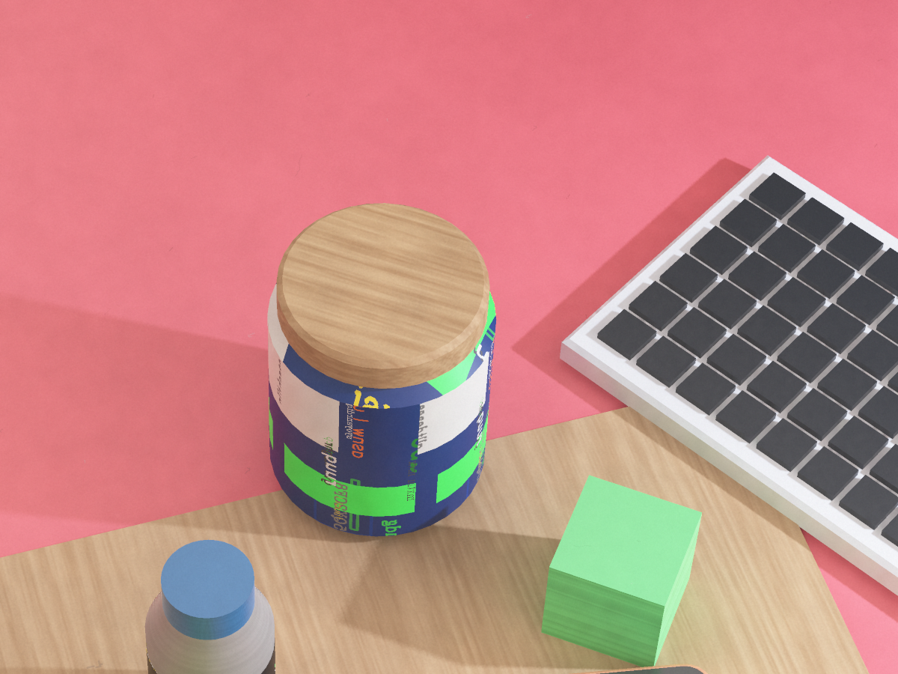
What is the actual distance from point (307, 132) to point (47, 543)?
0.22 metres

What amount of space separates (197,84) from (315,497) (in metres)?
0.23

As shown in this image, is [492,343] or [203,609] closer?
[203,609]

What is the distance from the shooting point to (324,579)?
40.61 inches

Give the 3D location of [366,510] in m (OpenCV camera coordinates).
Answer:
(-0.030, 0.062, 1.024)

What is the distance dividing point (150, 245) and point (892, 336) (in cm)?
29.0

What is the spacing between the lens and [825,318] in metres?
1.10

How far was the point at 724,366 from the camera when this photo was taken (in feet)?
3.54

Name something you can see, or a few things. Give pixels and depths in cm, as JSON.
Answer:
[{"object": "jar", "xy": [379, 369], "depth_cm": 96.4}, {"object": "bottle", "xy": [209, 615], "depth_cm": 91.2}]

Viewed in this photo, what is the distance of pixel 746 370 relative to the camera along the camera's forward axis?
1.08 meters

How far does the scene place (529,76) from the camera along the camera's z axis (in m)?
1.19

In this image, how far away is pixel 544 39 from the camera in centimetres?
120.5

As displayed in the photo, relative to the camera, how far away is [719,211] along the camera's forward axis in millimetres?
1131

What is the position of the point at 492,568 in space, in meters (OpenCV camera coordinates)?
(0.016, 0.083, 1.037)

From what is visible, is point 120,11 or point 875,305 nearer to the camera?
point 875,305

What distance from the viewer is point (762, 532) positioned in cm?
105.2

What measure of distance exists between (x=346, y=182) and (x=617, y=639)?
243mm
